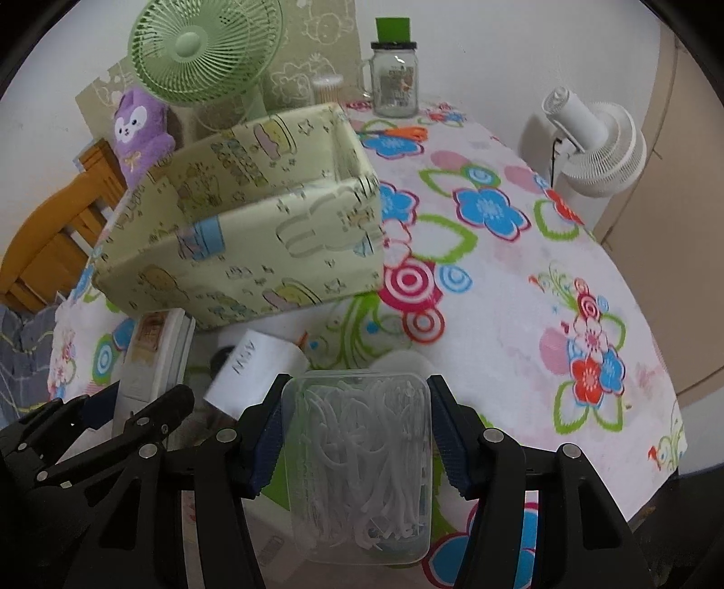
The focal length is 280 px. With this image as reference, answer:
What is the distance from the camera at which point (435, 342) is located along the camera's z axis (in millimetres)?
184

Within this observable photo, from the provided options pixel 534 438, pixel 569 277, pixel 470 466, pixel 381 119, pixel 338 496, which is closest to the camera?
pixel 470 466

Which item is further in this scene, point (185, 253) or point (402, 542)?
point (185, 253)

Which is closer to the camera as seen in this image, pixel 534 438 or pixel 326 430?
pixel 326 430

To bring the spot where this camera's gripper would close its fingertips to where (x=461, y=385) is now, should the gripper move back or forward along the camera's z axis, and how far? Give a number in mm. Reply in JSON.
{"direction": "forward", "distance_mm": 38}

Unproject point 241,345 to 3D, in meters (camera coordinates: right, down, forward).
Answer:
(-0.075, 0.022, 0.166)

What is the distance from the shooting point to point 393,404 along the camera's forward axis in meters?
0.103

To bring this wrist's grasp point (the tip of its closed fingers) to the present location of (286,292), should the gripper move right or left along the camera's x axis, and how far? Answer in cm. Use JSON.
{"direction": "left", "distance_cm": 5.0}

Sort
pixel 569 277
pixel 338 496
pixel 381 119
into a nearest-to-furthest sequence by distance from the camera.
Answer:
pixel 338 496, pixel 569 277, pixel 381 119

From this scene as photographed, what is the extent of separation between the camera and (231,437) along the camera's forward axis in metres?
0.071

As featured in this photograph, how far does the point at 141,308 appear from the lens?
0.156 meters

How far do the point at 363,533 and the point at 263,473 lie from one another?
0.051 meters

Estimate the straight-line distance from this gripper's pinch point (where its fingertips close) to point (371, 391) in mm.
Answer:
24

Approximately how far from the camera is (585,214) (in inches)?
33.69

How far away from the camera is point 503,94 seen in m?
0.458

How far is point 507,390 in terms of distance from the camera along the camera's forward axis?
161mm

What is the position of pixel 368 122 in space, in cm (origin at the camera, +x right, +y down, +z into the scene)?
(1.4, -30.5, 37.8)

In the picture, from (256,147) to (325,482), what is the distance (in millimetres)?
266

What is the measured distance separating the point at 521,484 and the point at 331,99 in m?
0.534

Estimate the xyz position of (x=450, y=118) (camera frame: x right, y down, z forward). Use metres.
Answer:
(0.154, -0.329, 0.377)

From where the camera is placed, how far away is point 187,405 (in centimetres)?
13.0

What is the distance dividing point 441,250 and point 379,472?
18.2cm

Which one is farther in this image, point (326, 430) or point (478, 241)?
point (478, 241)

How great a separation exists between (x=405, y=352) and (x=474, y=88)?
643mm

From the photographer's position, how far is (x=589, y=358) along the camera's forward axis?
0.161 m

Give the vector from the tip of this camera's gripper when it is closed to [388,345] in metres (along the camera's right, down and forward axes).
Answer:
(0.018, -0.013, 0.056)

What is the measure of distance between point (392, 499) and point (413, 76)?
1.618ft
